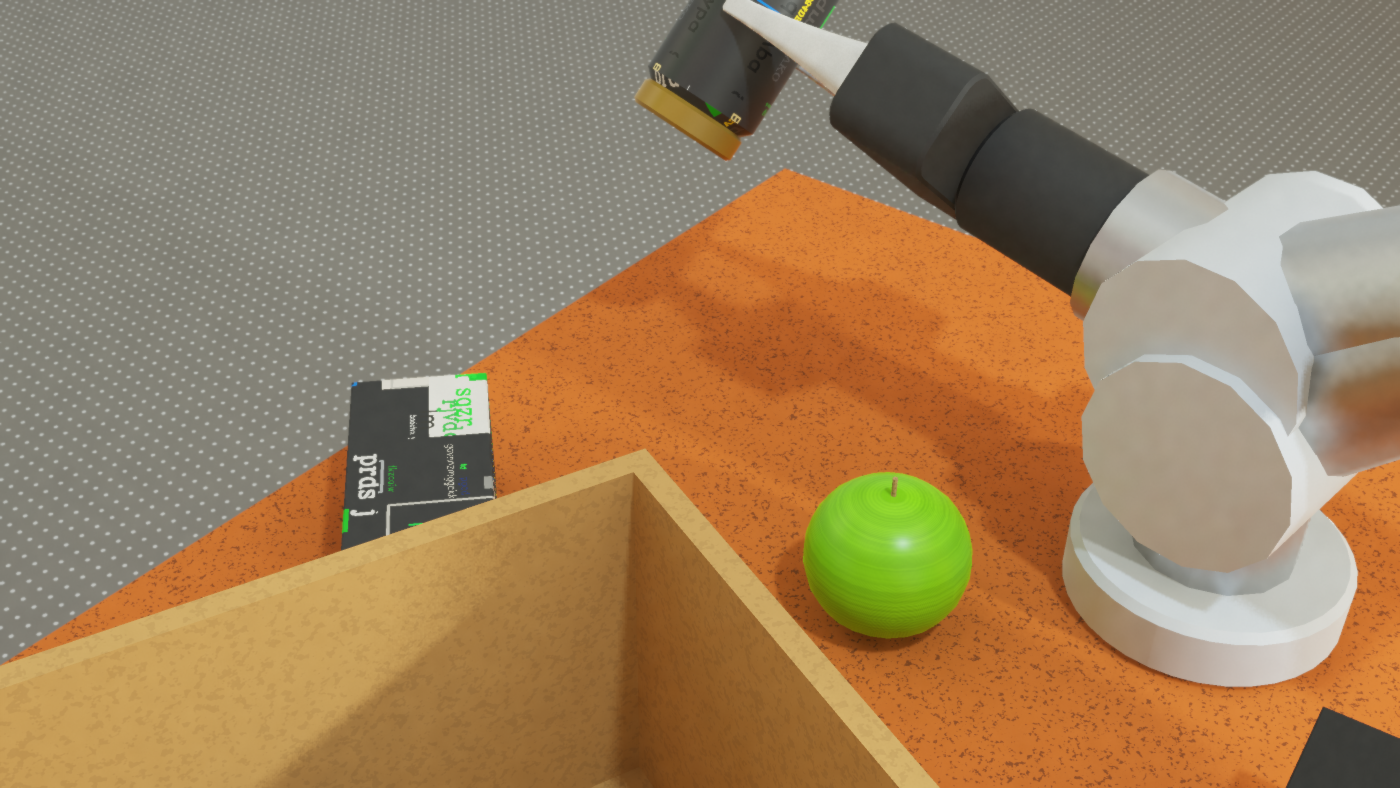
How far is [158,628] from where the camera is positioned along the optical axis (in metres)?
0.523

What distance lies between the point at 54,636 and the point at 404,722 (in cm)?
25.2

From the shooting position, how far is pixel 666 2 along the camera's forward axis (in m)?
3.211

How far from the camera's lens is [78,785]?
537 millimetres

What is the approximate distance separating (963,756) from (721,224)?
48.5 centimetres

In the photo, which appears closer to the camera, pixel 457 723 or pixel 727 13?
pixel 457 723

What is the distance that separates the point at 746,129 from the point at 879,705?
0.315 m

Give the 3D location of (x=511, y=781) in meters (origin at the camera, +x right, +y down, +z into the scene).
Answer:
(-0.079, 0.161, 0.652)

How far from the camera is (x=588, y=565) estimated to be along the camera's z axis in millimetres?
607

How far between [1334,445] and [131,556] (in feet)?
4.971

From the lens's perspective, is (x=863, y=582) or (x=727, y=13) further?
(x=727, y=13)

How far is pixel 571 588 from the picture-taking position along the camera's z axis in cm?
60.9

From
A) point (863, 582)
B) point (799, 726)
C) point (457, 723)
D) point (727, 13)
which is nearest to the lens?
point (799, 726)

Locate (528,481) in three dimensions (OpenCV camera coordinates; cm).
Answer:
(-9.4, 4.8, 85.5)

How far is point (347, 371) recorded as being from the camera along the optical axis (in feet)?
7.031

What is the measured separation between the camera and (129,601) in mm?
776

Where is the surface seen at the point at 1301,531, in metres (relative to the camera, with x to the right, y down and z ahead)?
(0.279, 0.064, 0.727)

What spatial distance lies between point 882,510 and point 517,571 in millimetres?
205

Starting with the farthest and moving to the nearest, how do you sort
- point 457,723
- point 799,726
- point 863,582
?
point 863,582 → point 457,723 → point 799,726

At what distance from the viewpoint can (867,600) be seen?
72.0cm

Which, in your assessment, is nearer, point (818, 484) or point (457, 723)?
point (457, 723)

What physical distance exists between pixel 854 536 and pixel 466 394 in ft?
0.712

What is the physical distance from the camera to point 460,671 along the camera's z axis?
60.2 cm
